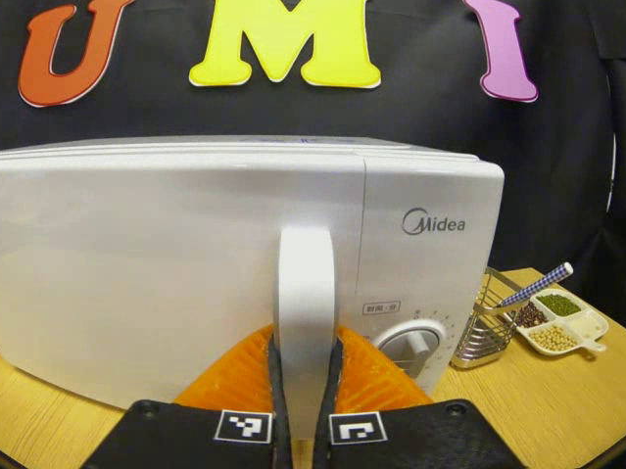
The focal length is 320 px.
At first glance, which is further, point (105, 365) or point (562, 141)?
point (562, 141)

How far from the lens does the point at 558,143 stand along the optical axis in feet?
1.605

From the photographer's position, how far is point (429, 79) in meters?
0.480

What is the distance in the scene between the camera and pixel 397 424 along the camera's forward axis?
68 millimetres

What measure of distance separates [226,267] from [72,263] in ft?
0.284

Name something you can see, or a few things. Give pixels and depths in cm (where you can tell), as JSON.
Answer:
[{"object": "wire basket", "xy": [484, 330]}, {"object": "white microwave", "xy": [130, 263], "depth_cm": 12.8}, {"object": "control knob", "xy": [409, 344], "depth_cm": 14.4}, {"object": "wooden table", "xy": [569, 404]}]

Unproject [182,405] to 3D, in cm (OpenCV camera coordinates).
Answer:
(-3.7, 5.9, 7.4)

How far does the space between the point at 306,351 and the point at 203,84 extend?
0.524 metres

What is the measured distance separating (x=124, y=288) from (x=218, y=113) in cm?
44.7

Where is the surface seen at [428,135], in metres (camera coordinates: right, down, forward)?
(0.211, -0.198, 0.512)

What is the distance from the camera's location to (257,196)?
0.120 metres

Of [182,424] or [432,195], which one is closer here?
[182,424]

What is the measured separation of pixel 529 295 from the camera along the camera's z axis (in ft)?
0.784

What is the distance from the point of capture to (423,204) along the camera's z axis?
12.6 centimetres

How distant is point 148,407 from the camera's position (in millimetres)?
69

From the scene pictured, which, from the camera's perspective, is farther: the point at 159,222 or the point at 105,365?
the point at 105,365

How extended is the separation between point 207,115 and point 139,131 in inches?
5.18

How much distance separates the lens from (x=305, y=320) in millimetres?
111
